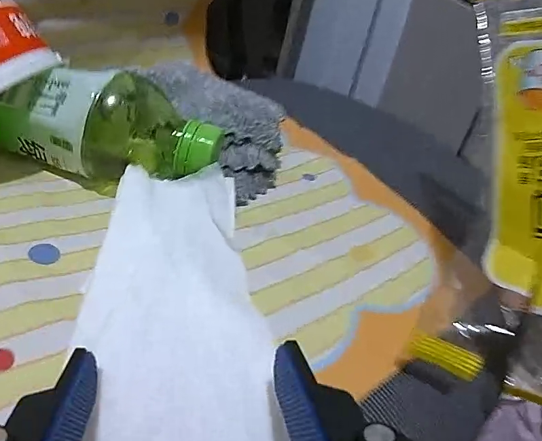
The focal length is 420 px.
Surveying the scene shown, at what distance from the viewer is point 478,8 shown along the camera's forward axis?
19.0cm

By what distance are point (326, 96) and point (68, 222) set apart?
0.975 feet

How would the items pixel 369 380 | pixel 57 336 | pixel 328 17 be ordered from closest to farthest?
pixel 57 336 → pixel 369 380 → pixel 328 17

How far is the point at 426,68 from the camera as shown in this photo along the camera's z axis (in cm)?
65.2

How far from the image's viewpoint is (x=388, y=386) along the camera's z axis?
0.546ft

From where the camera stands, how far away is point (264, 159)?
259mm

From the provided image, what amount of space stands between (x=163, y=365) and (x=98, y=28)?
0.308m

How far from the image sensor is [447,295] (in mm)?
223

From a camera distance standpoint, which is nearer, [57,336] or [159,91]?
[57,336]

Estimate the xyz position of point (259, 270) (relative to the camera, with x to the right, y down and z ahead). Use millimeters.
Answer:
(-6, 24, 202)

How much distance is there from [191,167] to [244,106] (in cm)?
7.2

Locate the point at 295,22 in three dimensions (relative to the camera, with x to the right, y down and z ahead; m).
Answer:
(0.051, -0.316, 0.623)

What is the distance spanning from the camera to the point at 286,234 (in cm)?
23.0

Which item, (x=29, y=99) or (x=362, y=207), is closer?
(x=29, y=99)

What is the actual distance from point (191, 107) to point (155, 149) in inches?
2.67

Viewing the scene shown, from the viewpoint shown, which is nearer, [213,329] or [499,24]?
[213,329]

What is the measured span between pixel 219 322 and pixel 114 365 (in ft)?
0.141

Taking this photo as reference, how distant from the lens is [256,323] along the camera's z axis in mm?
159

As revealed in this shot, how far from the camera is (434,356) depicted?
0.172m

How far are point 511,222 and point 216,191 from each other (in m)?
0.154

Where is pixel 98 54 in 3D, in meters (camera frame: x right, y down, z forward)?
(-0.147, -0.152, 0.332)

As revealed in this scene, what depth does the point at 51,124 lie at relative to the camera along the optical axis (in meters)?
0.195

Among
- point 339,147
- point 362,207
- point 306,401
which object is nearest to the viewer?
point 306,401
